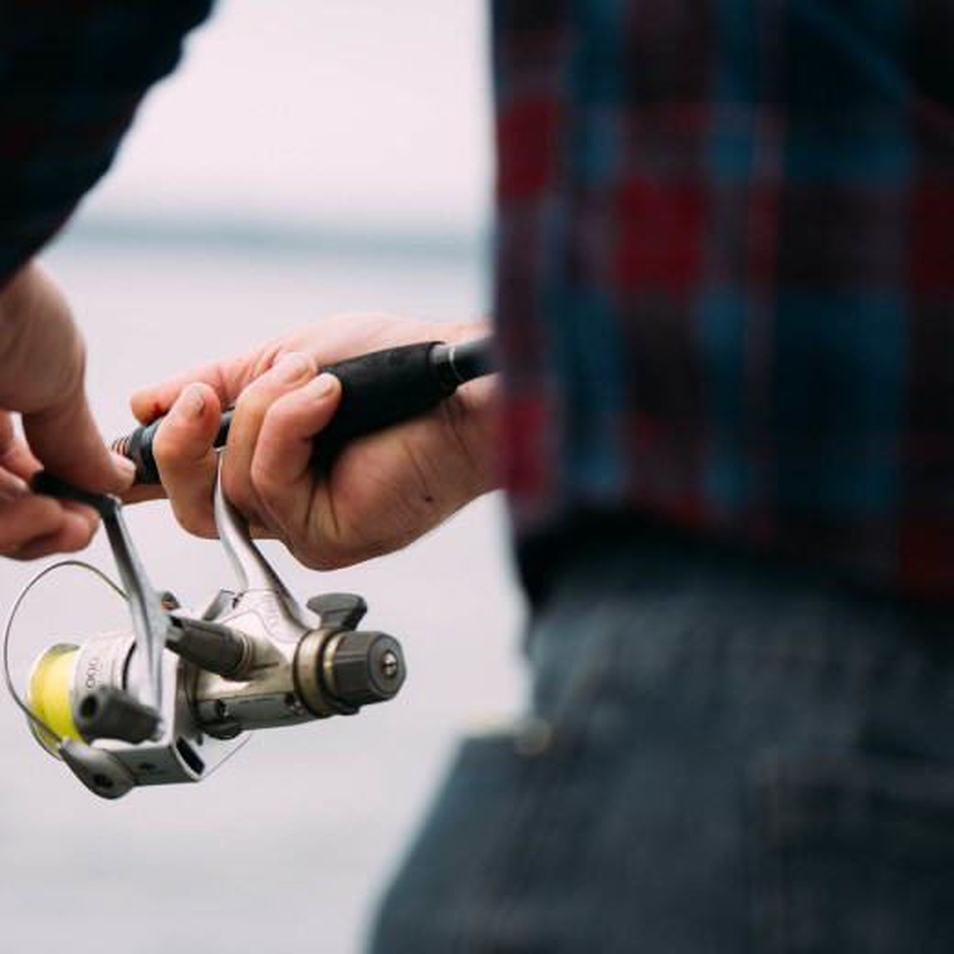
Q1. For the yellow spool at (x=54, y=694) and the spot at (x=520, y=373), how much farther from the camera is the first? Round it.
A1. 11 inches

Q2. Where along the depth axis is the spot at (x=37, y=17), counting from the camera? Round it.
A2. 22 inches

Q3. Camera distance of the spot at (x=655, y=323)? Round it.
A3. 21 inches

